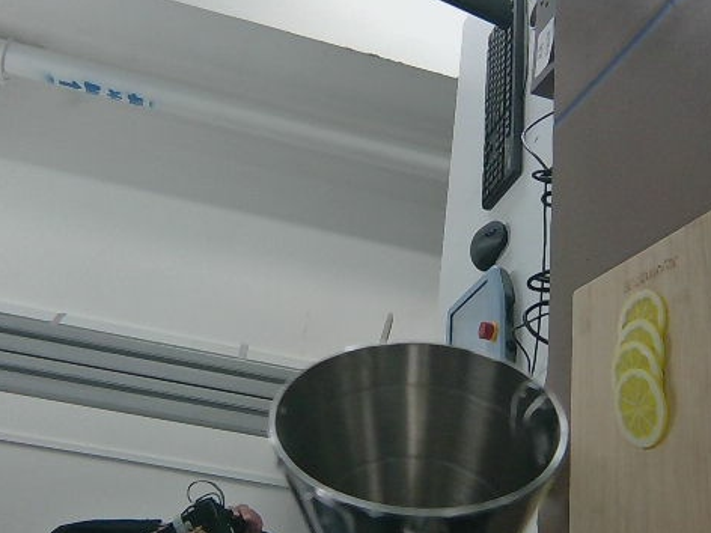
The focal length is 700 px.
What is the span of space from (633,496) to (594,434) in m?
0.08

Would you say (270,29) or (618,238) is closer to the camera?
(618,238)

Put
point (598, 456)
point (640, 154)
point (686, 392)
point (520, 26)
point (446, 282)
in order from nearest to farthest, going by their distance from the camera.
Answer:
point (686, 392)
point (598, 456)
point (640, 154)
point (520, 26)
point (446, 282)

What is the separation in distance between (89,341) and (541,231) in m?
0.69

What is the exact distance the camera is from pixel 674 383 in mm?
504

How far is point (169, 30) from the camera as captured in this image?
2.42 m

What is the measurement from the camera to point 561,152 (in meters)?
0.82

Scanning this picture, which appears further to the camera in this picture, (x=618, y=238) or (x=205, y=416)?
(x=618, y=238)

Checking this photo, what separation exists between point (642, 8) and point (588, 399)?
1.289ft

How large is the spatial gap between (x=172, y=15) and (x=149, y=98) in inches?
12.30

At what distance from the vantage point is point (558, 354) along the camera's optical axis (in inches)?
27.85

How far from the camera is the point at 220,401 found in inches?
24.33

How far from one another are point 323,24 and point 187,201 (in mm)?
879

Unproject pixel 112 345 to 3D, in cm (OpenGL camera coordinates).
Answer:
(-21.1, -6.9, -60.8)

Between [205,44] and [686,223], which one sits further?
[205,44]

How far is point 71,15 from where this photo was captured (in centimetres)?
241.7

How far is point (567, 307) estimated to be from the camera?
718 mm

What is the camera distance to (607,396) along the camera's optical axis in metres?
0.58

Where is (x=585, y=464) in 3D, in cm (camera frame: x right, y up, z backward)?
(19.5, -16.9, -59.6)

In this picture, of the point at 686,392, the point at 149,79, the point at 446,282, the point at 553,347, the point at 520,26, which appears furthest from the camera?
the point at 149,79

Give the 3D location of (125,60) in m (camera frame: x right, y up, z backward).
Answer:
(-0.840, 0.753, -2.564)

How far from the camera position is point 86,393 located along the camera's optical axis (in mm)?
595

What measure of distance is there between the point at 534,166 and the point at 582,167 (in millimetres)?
391
